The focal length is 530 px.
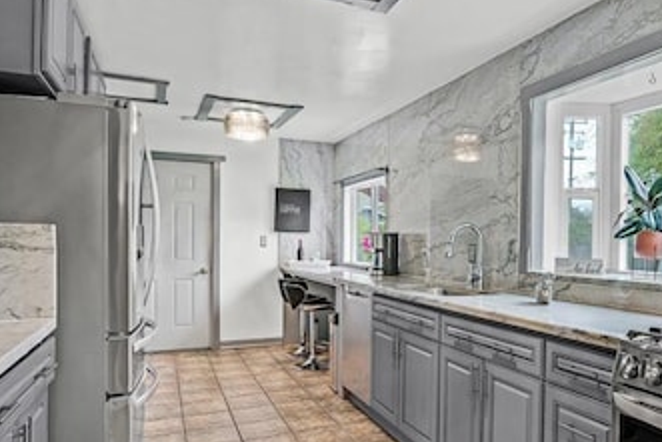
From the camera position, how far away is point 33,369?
1841mm

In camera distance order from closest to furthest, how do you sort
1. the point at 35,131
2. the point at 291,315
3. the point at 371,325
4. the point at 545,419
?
the point at 545,419 < the point at 35,131 < the point at 371,325 < the point at 291,315

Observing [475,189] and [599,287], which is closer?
[599,287]

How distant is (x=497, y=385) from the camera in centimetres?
212

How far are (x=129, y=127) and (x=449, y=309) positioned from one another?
5.24ft

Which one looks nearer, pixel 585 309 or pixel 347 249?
pixel 585 309

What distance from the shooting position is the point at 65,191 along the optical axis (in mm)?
2220

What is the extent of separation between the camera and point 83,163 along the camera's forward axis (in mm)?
2230

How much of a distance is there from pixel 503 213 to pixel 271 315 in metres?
3.63

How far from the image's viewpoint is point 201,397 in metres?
4.19

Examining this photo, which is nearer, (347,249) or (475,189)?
(475,189)

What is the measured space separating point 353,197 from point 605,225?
3.62m

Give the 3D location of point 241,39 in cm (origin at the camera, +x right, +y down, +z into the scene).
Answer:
(-50, -107, 332)

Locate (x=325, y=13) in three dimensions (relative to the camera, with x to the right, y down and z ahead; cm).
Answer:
(-1, -108, 288)

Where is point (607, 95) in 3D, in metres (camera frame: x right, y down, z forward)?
(1.56, -0.71, 2.86)

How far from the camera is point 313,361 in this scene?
16.3ft

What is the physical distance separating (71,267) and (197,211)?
152 inches

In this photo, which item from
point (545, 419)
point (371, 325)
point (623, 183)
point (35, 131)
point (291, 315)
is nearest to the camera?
point (545, 419)

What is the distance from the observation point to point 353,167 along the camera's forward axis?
19.5 feet

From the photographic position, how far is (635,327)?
5.94 feet

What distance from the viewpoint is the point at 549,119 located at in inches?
118

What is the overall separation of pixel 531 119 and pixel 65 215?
237cm

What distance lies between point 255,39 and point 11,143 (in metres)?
1.56
